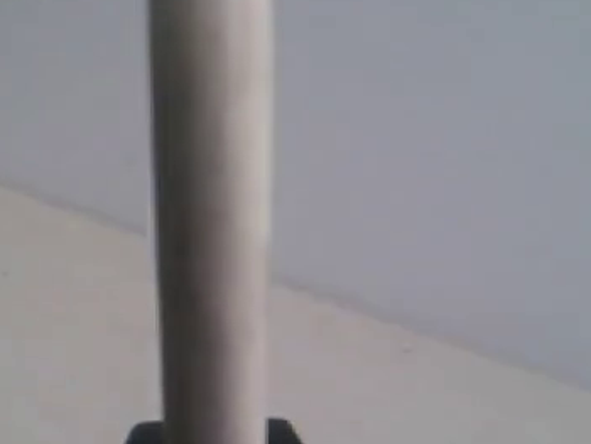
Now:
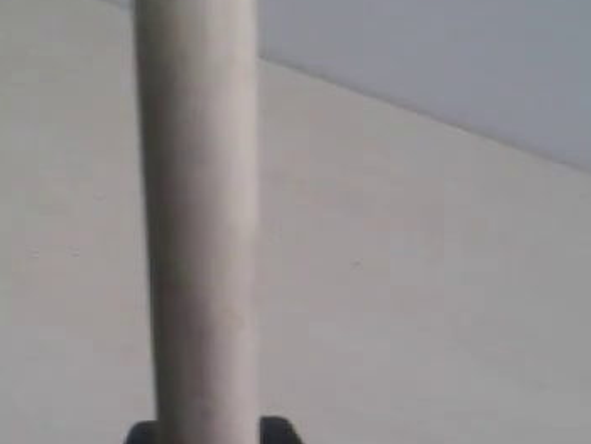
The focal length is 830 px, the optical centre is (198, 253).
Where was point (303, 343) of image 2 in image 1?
out of view
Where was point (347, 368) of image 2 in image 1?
out of view
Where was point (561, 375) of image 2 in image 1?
out of view
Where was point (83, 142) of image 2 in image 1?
out of view
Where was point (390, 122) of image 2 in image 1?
hidden
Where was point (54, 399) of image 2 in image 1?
out of view
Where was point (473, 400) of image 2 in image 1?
out of view
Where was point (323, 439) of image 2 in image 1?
out of view
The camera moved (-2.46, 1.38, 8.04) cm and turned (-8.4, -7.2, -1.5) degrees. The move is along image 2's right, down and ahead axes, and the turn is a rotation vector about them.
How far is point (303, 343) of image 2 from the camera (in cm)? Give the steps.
Match in image 1: out of view, so can't triangulate
Estimated depth ≈ 30.0 cm
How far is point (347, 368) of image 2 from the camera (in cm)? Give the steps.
Match in image 1: out of view, so can't triangulate
Estimated depth ≈ 29.6 cm
